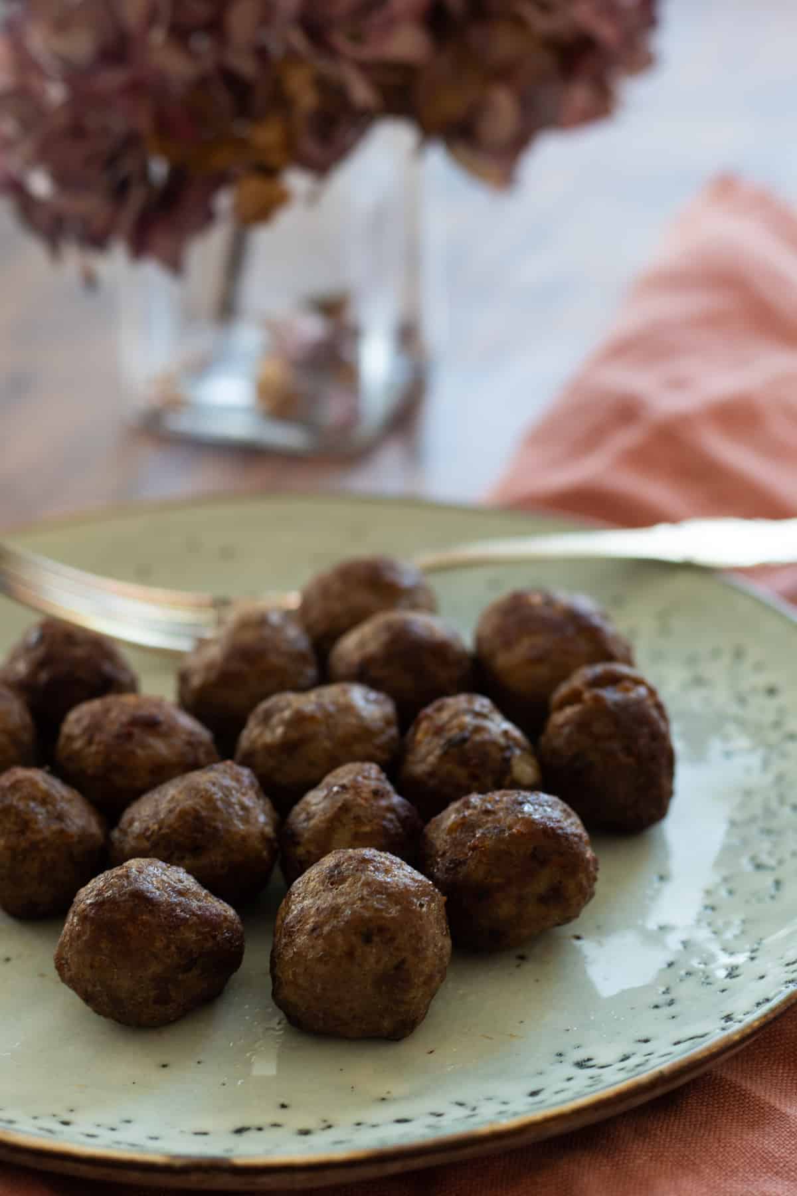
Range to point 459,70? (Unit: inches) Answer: 22.7
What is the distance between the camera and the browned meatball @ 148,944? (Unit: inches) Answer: 16.8
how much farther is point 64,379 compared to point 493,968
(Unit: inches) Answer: 10.2
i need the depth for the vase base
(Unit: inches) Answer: 25.6
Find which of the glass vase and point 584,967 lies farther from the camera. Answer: glass vase
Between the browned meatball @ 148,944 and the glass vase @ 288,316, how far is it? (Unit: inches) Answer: 10.0
